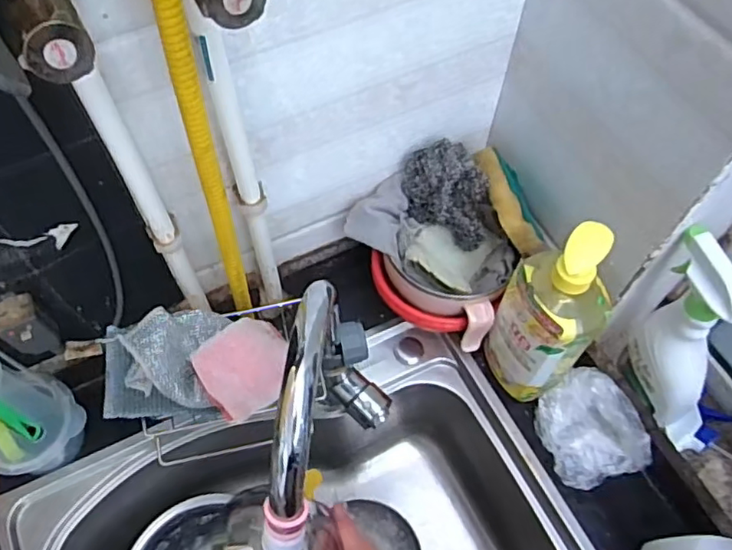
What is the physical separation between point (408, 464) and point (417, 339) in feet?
0.649

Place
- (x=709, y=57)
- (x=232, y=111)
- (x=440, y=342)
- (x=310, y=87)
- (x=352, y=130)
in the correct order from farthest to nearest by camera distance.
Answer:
1. (x=440, y=342)
2. (x=352, y=130)
3. (x=310, y=87)
4. (x=232, y=111)
5. (x=709, y=57)

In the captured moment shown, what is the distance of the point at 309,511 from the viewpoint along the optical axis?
38.8 cm

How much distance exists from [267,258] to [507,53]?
1.087 feet

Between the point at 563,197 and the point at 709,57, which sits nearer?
the point at 709,57

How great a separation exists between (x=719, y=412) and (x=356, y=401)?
432 mm

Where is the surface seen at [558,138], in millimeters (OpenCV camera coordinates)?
(190, -133, 619)

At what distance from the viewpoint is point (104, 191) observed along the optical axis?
518 mm

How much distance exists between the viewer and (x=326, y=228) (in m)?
0.737

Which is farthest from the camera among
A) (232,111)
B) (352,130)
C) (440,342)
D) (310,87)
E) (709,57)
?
(440,342)

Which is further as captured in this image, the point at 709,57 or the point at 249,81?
the point at 249,81

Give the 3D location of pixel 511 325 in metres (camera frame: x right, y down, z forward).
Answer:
(0.151, 0.055, 0.629)

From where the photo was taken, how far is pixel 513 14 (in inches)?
23.82

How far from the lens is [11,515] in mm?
622

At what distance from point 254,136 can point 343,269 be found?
25.0 cm

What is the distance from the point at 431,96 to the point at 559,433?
39.7 cm

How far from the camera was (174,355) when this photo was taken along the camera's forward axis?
54.3 centimetres

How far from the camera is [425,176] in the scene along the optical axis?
26.66 inches

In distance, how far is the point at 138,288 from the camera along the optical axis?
0.640 meters

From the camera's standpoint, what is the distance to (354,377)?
64.5 cm

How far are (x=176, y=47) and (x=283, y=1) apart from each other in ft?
0.411

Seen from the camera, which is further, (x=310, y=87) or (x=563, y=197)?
(x=563, y=197)

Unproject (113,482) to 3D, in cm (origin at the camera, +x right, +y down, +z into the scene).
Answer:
(-30.9, 25.3, 68.8)
